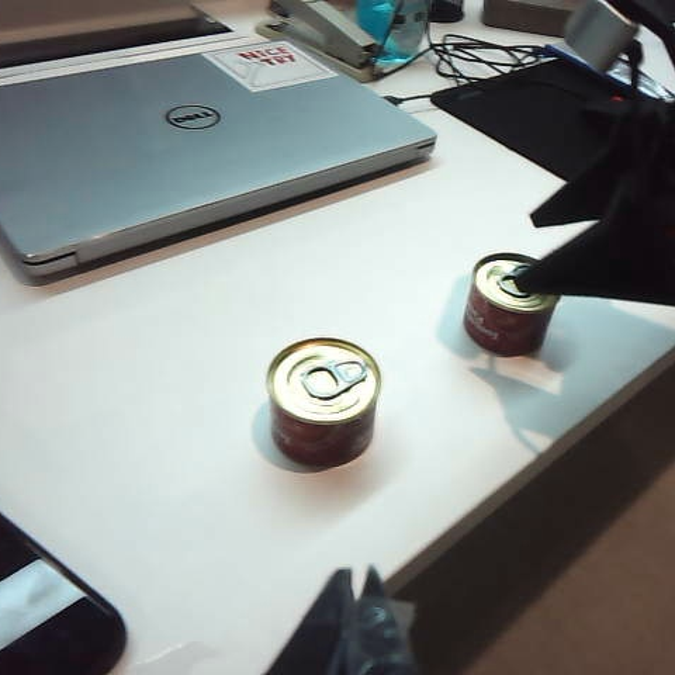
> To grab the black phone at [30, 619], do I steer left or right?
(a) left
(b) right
(a) left
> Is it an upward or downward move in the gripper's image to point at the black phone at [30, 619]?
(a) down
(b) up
(a) down
